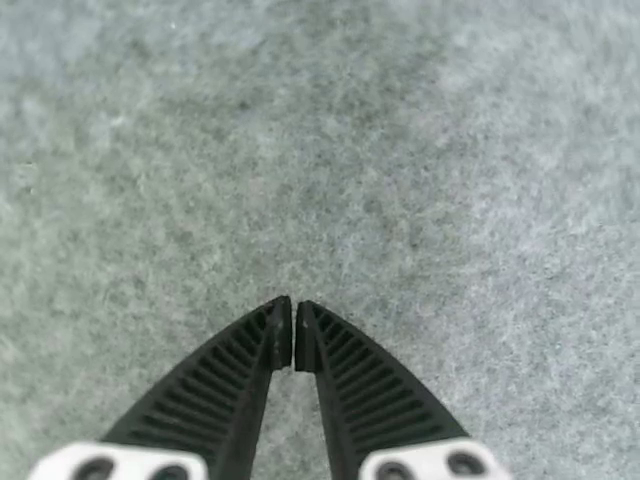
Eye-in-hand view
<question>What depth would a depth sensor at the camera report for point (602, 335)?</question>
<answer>144 millimetres</answer>
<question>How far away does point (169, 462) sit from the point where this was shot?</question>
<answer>71 millimetres</answer>
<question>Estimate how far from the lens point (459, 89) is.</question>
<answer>131 millimetres</answer>
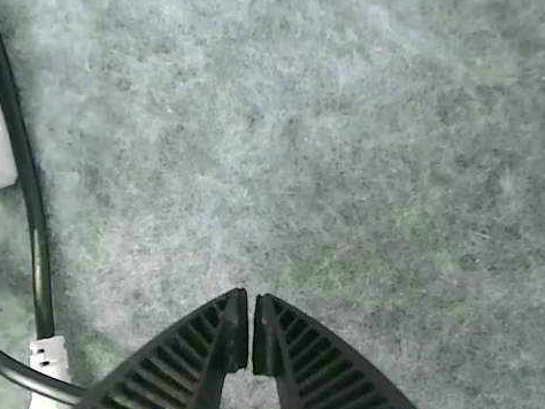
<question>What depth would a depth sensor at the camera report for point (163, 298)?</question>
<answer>151 millimetres</answer>
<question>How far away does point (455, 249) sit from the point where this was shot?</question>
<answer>140 millimetres</answer>
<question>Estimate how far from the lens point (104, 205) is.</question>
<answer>154 millimetres</answer>
